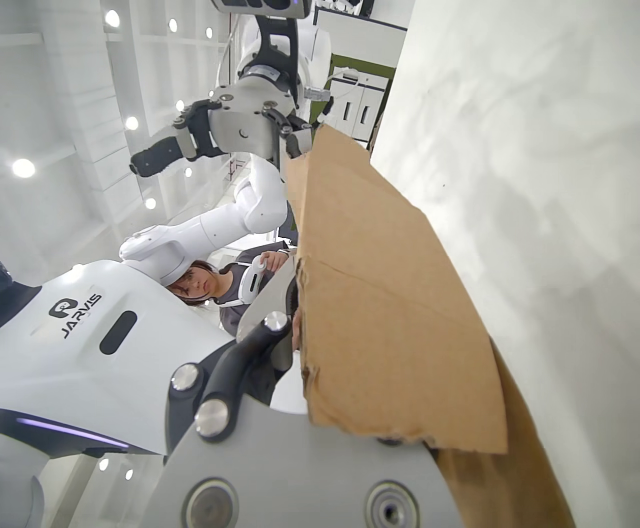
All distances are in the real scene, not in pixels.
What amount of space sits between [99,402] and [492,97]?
1.857 ft

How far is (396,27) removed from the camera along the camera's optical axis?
1162 millimetres

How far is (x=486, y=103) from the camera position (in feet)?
0.693

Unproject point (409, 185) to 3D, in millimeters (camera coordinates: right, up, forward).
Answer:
(152, 107, 363)

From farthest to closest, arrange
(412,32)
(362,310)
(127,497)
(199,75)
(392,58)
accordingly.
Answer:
(199,75) > (127,497) > (392,58) > (412,32) > (362,310)

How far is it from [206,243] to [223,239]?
4.0cm

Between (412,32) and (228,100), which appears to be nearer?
(228,100)

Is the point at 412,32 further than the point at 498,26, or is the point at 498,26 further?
the point at 412,32

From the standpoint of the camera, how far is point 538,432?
12.7cm

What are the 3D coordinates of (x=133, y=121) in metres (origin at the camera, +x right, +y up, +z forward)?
(-3.375, 2.510, 4.291)

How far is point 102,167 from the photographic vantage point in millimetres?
4005

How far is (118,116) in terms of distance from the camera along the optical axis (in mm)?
4173

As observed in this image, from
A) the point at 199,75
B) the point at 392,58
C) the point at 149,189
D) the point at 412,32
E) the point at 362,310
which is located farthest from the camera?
the point at 199,75

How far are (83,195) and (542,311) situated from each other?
5.744m

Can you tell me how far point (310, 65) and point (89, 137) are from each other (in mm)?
5432

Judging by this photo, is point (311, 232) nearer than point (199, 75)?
Yes

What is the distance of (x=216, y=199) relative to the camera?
6.672 meters

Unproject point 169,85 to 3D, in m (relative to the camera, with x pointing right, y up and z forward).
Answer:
(-2.955, 3.505, 4.706)

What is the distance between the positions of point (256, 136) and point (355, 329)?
190 millimetres

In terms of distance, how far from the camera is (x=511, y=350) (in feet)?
0.519

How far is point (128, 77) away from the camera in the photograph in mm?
4011

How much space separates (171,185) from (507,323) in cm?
642.0

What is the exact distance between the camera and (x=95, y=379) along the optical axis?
29.0cm
